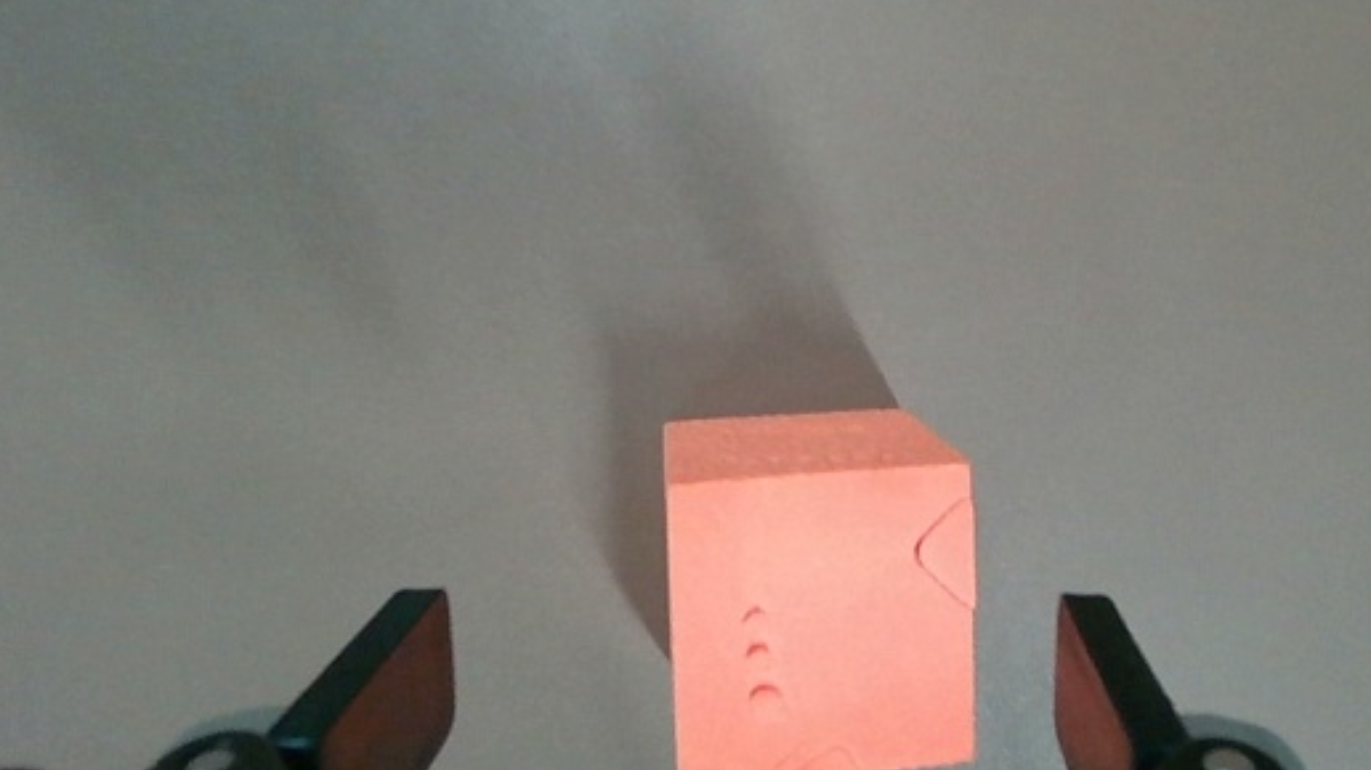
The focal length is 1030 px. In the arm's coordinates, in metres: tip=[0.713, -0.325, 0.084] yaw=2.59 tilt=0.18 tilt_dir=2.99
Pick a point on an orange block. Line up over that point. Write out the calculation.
Orange block: pixel (819, 527)
Going straight down, the gripper lands at: (736, 592)
Offset right in the picture ≈ 0.016 m
Offset up in the picture ≈ 0.012 m
Picture right, in the arm's axes = (cos(yaw), sin(yaw)) = (cos(2.59), sin(2.59)) = (-0.852, 0.524)
Picture up, in the arm's axes = (-sin(yaw), cos(yaw)) = (-0.524, -0.852)
Move = offset right × picture right + offset up × picture up = 0.016 × (-0.852, 0.524) + 0.012 × (-0.524, -0.852) = (-0.020, -0.002) m
Target = tip + move = (0.713, -0.325) + (-0.020, -0.002) = (0.693, -0.327) m
Distance to move = √((-0.020)² + (-0.002)²) = 0.02010 m
Already lined up (within 0.02 m)? 0.02010 ≥ 0.02, so no
